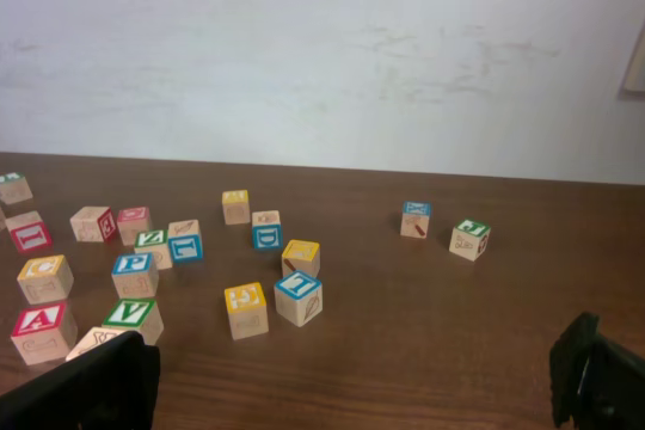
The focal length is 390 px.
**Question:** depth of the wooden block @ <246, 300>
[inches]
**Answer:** 12.6 in

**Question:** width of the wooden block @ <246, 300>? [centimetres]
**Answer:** 2.9 cm

